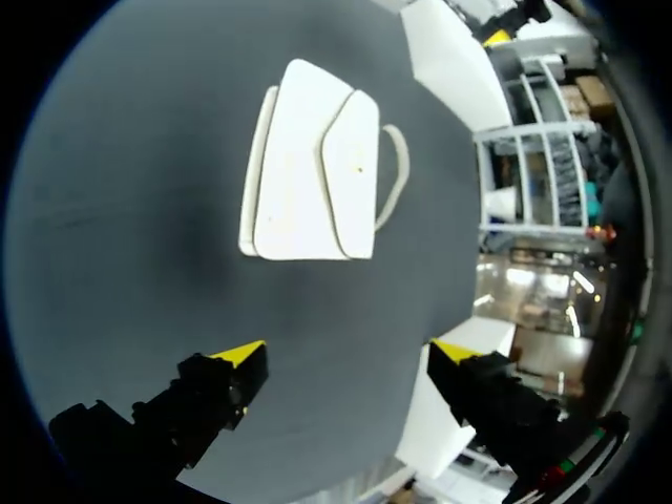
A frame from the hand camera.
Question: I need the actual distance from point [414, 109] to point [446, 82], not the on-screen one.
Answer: 0.149 metres.

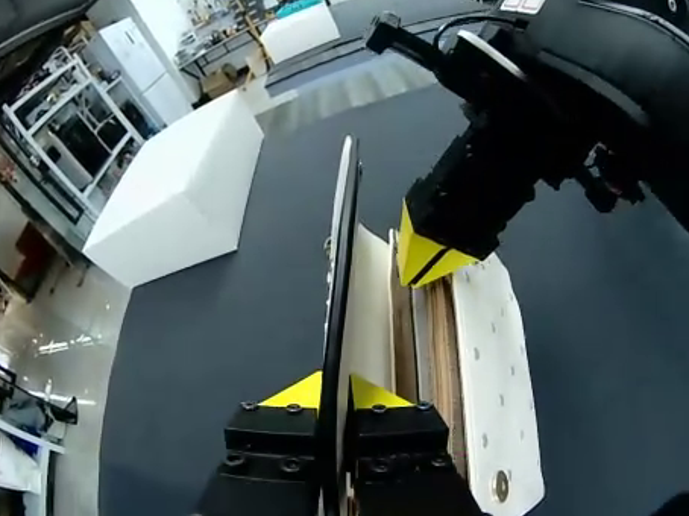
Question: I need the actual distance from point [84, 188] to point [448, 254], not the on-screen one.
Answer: 3.600 metres.

